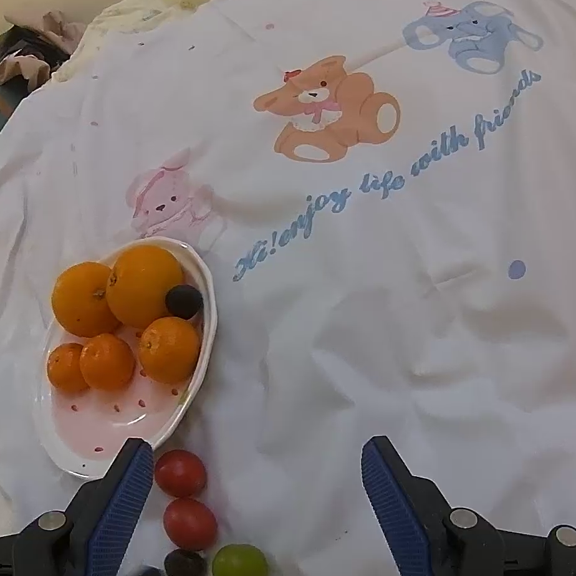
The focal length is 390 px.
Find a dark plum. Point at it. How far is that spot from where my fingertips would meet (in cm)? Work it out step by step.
Where the fingertips would meet: pixel (261, 451), depth ≈ 12.9 cm
Dark plum: pixel (183, 300), depth ≈ 25.3 cm
Forward = object depth − fingertip depth = 25.3 − 12.9 = 12.4 cm
Right of the fingertips ≈ -5.1 cm
Down from the fingertips ≈ -6.7 cm
Distance = √(forward² + right² + down²) = √(12.4² + (-5.1)² + (-6.7)²) = 15.0 cm
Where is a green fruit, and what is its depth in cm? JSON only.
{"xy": [239, 570], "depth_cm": 17.6}
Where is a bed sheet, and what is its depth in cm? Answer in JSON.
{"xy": [459, 305], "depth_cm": 18.1}
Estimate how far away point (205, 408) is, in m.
0.245
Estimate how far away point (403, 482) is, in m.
0.089
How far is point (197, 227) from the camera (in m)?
0.297
